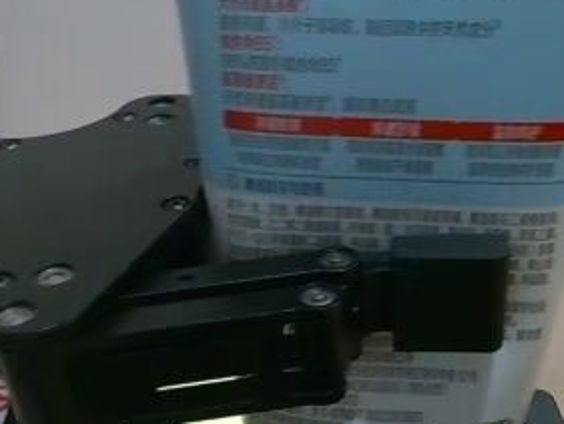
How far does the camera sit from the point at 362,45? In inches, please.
Roughly 3.5 inches from the viewpoint.

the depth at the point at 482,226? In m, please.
It's 0.099 metres away.

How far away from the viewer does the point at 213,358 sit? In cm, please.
It's about 10.8 centimetres away.

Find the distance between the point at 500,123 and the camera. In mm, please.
It's about 92 millimetres away.

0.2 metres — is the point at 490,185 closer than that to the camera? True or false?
true

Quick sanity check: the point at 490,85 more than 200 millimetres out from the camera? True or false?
false

